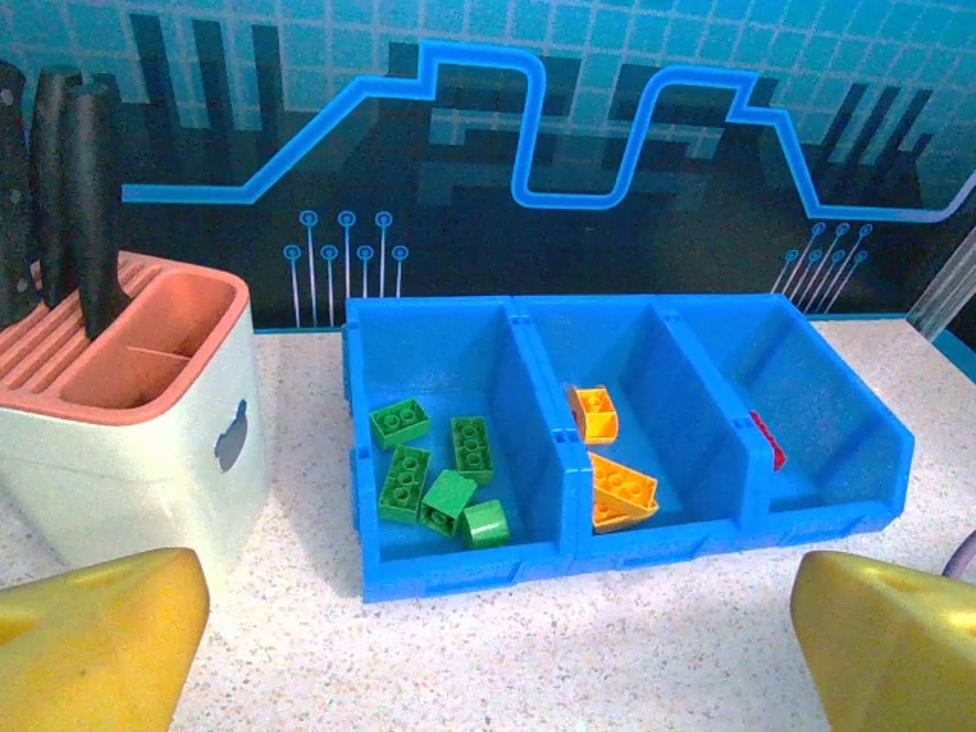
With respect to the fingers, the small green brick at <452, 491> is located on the left.
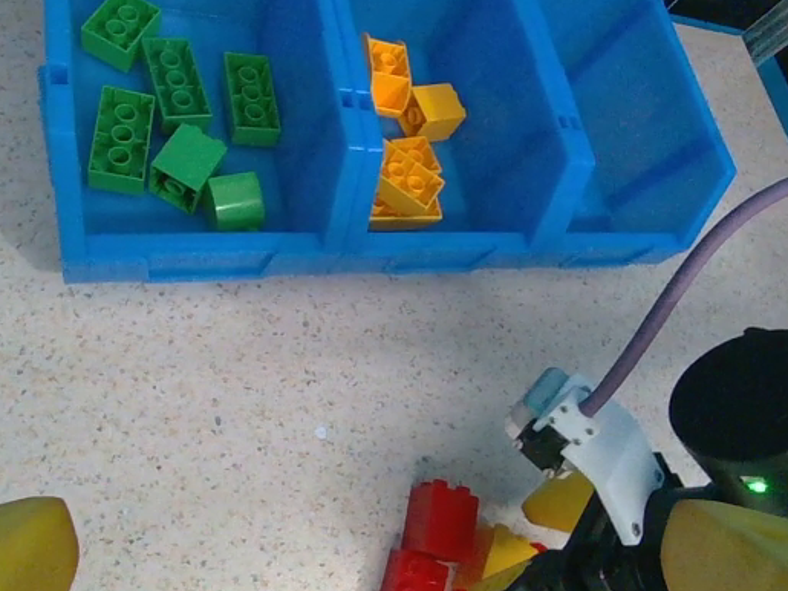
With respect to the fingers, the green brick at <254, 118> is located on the left.
